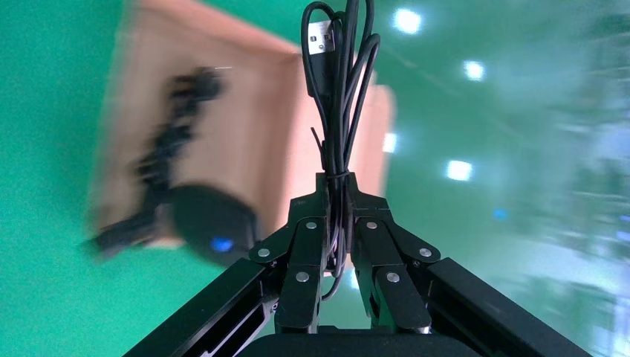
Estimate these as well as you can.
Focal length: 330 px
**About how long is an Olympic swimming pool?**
An Olympic swimming pool is 50 metres long.

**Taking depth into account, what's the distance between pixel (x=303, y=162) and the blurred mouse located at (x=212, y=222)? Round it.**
The distance from pixel (x=303, y=162) to the blurred mouse located at (x=212, y=222) is 13 centimeters.

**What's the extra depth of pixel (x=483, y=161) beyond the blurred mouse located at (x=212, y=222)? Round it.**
Relative to the blurred mouse located at (x=212, y=222), pixel (x=483, y=161) is further back by 38 centimeters.

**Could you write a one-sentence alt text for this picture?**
A black gripper holds a tied bundle of black USB cable above a shiny green surface, with an open box and a mouse blurred behind it.

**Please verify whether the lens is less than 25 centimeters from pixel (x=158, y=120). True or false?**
false

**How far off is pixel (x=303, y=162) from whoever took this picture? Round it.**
Measured from the camera, pixel (x=303, y=162) is 40 centimeters away.

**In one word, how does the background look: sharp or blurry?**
Blurry

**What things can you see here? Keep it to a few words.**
Black gripper, bundled USB cable, open box, computer mouse, dark bundled object, green surface

